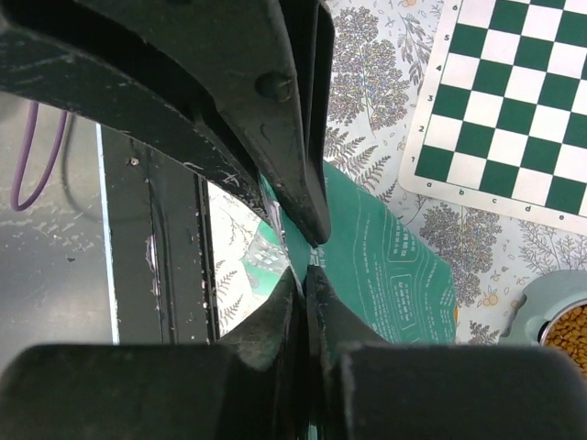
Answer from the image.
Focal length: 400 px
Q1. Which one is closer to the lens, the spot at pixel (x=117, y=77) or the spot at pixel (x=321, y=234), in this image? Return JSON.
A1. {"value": "spot at pixel (x=117, y=77)"}

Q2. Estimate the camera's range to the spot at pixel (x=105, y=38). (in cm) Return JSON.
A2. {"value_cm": 7.2}

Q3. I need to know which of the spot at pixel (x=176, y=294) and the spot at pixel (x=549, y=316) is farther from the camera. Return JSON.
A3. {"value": "spot at pixel (x=176, y=294)"}

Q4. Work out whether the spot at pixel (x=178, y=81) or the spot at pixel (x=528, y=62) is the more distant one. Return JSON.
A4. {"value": "spot at pixel (x=528, y=62)"}

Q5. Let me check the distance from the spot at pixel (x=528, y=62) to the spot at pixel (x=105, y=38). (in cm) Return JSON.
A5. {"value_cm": 49.9}

